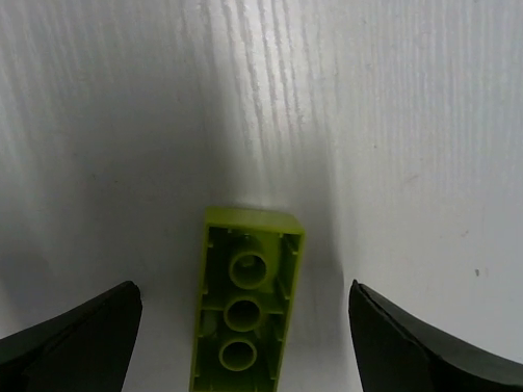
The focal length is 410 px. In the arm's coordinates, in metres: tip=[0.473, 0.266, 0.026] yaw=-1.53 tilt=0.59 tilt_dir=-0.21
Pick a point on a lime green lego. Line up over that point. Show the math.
Lime green lego: at (253, 246)
Where the gripper would land: (244, 290)
Gap right in the image ≈ 0.002 m
Gap up in the image ≈ 0.021 m
Image right, in the arm's axes = (cos(yaw), sin(yaw)) = (cos(-1.53), sin(-1.53)) = (0.041, -0.999)
Image up, in the arm's axes = (-sin(yaw), cos(yaw)) = (0.999, 0.041)
Move = gap right * image right + gap up * image up = 0.002 * (0.041, -0.999) + 0.021 * (0.999, 0.041) = (0.021, -0.001) m
Target = tip + move = (0.473, 0.266) + (0.021, -0.001) = (0.494, 0.265) m
Distance to move = sqrt(0.021^2 + (-0.001)^2) = 0.021 m
Lined up to begin with (within 0.02 m)? 0.021 >= 0.02, so no
